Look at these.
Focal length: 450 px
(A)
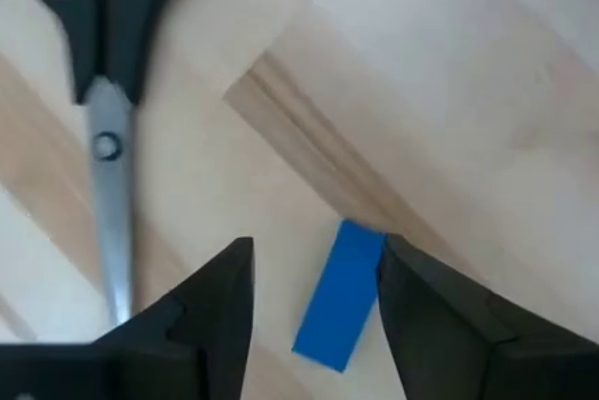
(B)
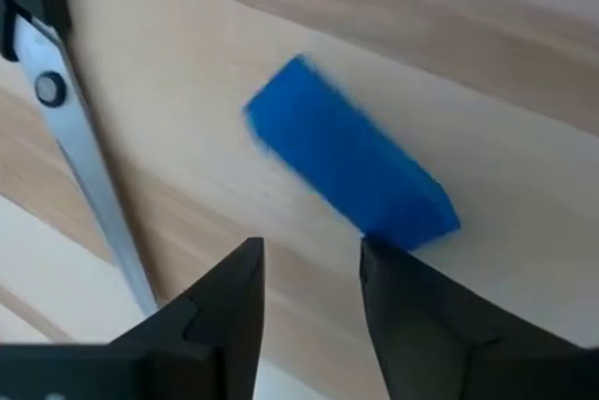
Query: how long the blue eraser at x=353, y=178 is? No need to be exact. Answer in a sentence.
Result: The actual length of the blue eraser at x=353, y=178 is close to 53mm.
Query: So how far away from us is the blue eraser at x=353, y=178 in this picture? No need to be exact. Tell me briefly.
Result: The blue eraser at x=353, y=178 is at a depth of 106mm.
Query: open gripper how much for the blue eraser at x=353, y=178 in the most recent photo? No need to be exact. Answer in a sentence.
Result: Width-wise, the blue eraser at x=353, y=178 in the most recent photo comes in at 21mm.
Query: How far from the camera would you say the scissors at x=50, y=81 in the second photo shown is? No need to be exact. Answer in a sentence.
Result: The z-distance from the camera to the scissors at x=50, y=81 in the second photo shown is 131mm.
